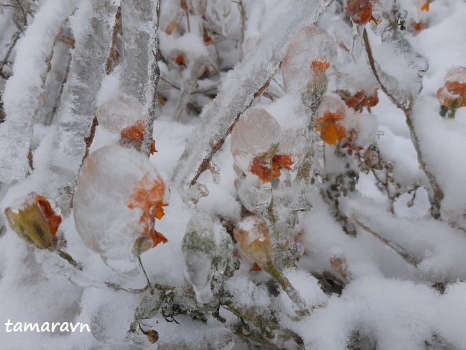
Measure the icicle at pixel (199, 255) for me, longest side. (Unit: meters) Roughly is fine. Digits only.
0.03

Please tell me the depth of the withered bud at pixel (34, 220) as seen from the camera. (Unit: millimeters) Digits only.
152

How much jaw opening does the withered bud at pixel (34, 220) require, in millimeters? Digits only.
16

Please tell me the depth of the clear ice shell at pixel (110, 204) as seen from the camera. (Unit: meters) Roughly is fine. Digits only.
0.14

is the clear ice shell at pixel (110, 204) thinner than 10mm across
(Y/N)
N

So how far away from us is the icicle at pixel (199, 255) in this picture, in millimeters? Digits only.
160

